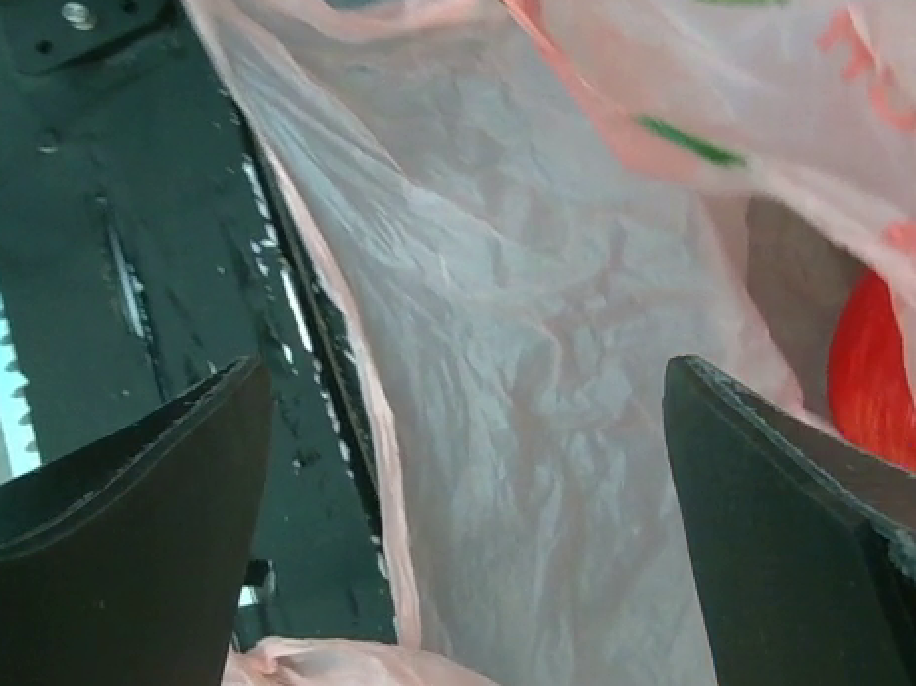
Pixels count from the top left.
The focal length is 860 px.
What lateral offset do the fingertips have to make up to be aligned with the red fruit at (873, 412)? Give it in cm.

10.9 cm right

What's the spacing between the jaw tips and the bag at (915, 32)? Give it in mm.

127 mm

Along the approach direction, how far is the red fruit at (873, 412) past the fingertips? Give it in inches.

1.5 in

